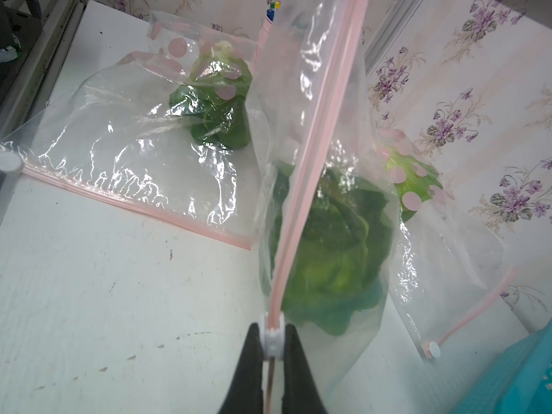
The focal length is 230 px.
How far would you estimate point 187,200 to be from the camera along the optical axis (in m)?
0.254

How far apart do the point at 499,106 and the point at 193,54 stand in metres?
0.618

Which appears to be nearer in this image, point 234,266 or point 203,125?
point 234,266

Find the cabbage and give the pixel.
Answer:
(333,251)

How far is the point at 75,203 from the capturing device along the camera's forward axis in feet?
0.659

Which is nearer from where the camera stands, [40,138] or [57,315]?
[57,315]

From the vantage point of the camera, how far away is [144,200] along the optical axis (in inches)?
9.12

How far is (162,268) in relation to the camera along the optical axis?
203mm

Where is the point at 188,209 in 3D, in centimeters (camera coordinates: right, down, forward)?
(-9.4, 0.2, 24.9)

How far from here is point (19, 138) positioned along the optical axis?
0.212 metres

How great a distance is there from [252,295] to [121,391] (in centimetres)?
11.4

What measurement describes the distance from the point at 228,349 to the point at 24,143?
256 millimetres

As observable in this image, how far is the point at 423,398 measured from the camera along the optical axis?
0.247m

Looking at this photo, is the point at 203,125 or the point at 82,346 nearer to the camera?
the point at 82,346

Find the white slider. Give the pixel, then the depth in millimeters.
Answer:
(273, 334), 85 millimeters

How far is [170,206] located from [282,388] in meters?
0.183

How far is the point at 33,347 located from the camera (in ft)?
0.465

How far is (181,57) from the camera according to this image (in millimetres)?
314

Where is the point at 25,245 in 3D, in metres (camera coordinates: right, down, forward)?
(-0.186, 0.027, 0.168)
